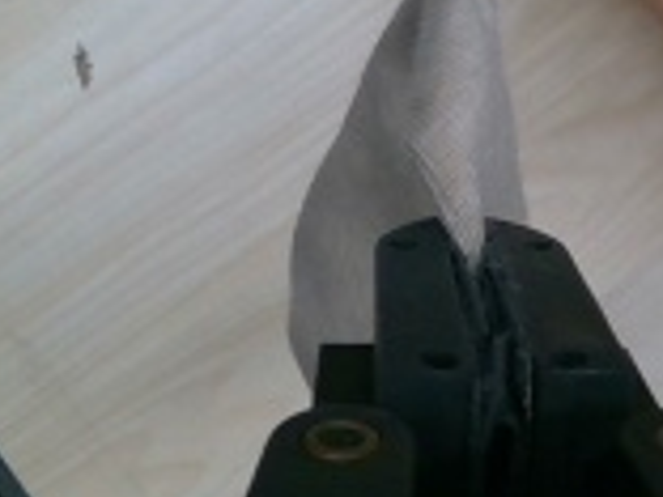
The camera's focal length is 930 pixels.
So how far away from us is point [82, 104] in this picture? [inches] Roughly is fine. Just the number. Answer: 14
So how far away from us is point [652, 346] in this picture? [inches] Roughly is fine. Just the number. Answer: 13
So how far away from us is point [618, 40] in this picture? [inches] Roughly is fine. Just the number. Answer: 13
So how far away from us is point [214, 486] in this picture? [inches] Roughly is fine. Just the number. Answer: 14
